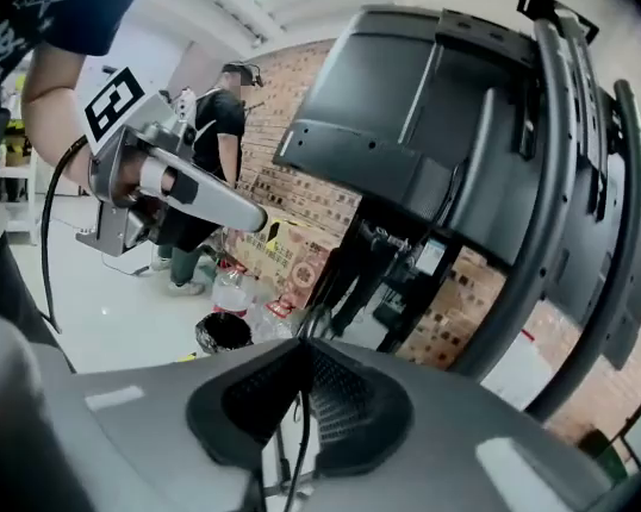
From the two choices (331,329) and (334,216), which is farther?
(334,216)

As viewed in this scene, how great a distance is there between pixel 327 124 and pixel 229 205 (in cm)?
31.5

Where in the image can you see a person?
[215, 143]

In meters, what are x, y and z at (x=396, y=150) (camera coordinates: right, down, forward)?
(0.130, -0.177, 0.267)

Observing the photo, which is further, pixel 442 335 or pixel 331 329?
pixel 442 335

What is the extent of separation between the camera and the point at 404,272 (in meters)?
0.564

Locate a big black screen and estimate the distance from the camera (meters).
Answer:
(430,131), 0.259 meters

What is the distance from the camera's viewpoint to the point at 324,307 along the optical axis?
2.300 feet

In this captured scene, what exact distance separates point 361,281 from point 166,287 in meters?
1.303

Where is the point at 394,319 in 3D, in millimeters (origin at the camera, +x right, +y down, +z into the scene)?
(257, 219, 583)

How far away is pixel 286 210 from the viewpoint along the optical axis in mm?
1237

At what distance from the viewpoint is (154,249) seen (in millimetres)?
1132

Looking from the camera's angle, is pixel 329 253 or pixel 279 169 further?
pixel 279 169

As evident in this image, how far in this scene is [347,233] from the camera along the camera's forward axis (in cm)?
64.4

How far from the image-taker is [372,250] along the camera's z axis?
609 mm

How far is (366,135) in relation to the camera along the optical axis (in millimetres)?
298

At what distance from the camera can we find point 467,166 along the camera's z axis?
0.237 meters

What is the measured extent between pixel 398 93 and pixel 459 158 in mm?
178

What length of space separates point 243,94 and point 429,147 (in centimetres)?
218.2
